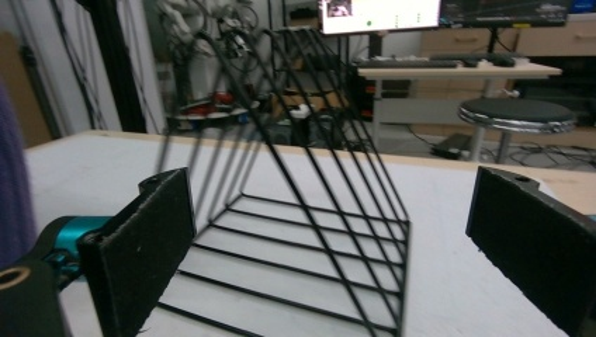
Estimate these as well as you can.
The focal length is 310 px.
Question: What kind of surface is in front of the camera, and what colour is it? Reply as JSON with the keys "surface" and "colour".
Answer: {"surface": "table", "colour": "white"}

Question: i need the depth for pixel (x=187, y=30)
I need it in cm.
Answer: 251.9 cm.

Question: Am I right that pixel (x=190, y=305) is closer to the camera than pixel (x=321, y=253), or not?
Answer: Yep.

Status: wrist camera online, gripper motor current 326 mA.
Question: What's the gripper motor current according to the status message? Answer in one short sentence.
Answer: The gripper motor current is 326 mA.

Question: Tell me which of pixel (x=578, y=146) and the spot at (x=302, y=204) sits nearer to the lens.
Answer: The spot at (x=302, y=204).

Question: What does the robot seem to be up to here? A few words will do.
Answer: Reaching toward a black wire rack

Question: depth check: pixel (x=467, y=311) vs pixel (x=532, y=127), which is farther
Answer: Pixel (x=532, y=127).

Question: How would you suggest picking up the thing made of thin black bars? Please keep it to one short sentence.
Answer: Grip it gently by one of its bars and lift it slowly so it doesn't tip or snag.

